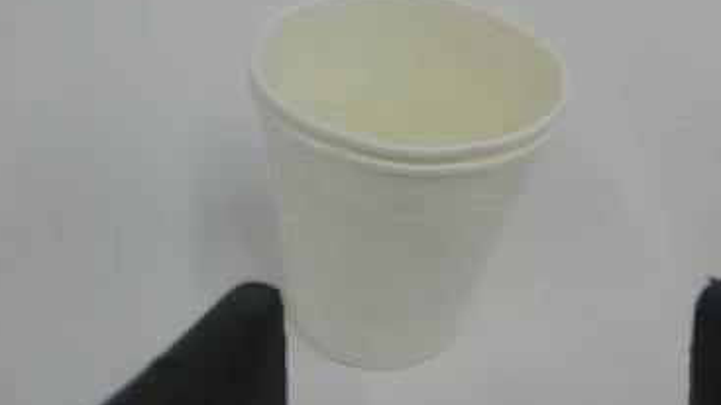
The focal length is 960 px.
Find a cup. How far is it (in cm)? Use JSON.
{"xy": [407, 103], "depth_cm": 27.3}
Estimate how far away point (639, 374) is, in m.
0.273
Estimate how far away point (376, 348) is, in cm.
25.7
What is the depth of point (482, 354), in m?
0.271
